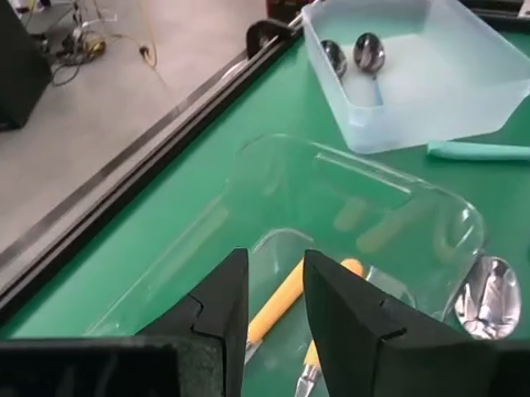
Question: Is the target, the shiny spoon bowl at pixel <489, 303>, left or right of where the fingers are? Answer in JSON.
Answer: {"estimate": "right"}

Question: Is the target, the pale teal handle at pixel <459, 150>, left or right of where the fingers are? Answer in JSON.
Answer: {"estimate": "right"}

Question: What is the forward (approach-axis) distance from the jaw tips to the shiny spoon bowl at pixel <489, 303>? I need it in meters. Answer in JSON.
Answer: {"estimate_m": 0.119}

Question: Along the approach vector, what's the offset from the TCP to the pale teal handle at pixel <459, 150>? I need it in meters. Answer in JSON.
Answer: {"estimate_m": 0.259}

